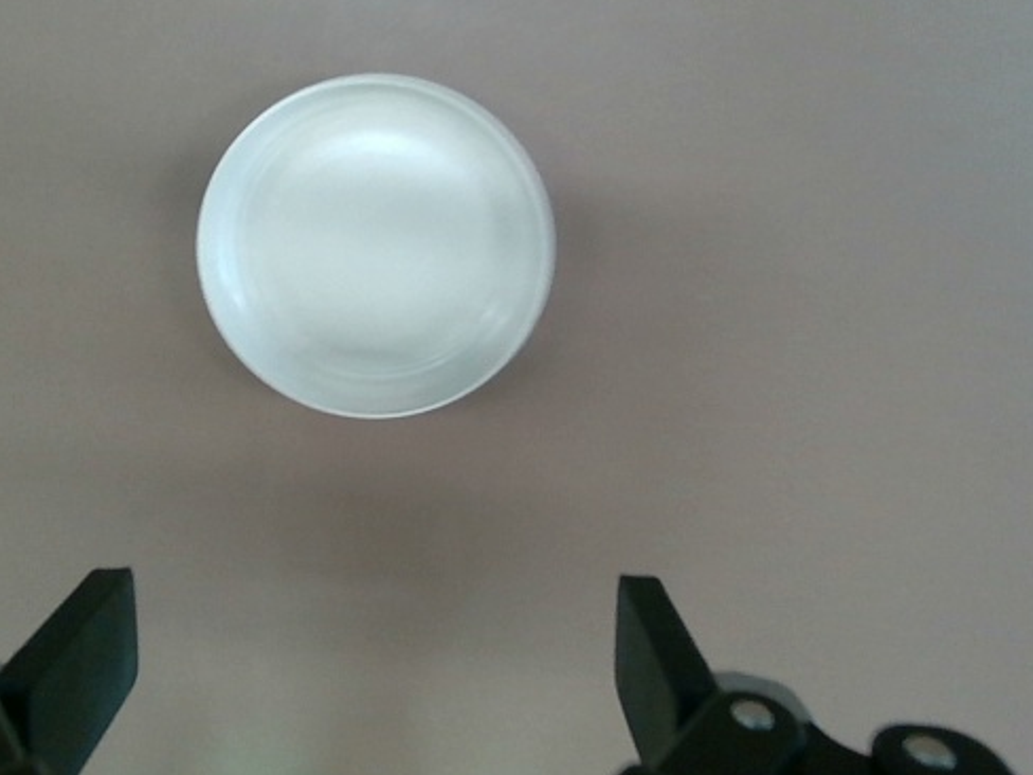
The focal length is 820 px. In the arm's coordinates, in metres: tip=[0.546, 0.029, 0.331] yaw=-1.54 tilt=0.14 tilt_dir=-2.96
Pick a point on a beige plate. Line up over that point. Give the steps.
Beige plate: at (377, 244)
Where the gripper would land: (400, 251)
Offset right in the picture: about -0.013 m
Offset up in the picture: about 0.005 m
Picture right, in the arm's axes = (cos(yaw), sin(yaw)) = (cos(-1.54), sin(-1.54)) = (0.031, -1.000)
Picture up, in the arm's axes = (-sin(yaw), cos(yaw)) = (1.000, 0.031)
Move = offset right * picture right + offset up * picture up = -0.013 * (0.031, -1.000) + 0.005 * (1.000, 0.031) = (0.005, 0.013) m
New position = tip + move = (0.546, 0.029) + (0.005, 0.013) = (0.551, 0.042) m
Distance to move = sqrt(0.005^2 + 0.013^2) = 0.014 m
Lined up already (within 0.02 m)? 0.014 < 0.02, so yes
